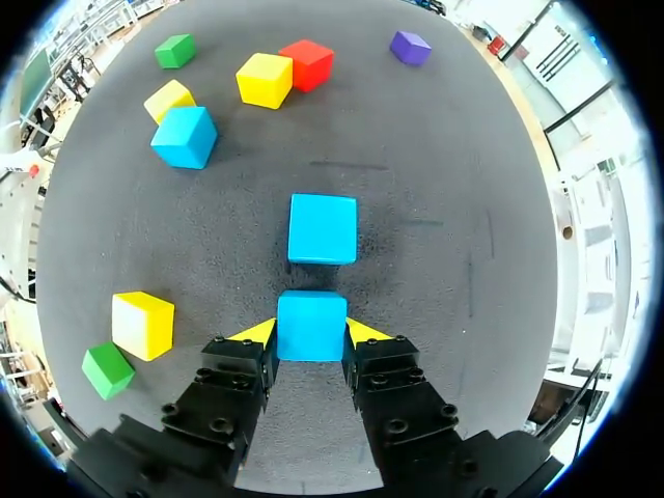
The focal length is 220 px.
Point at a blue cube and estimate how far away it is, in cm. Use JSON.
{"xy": [311, 316], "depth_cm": 8.8}
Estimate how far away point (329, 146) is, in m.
0.136
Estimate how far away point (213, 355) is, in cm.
6.3
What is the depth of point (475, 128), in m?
0.159
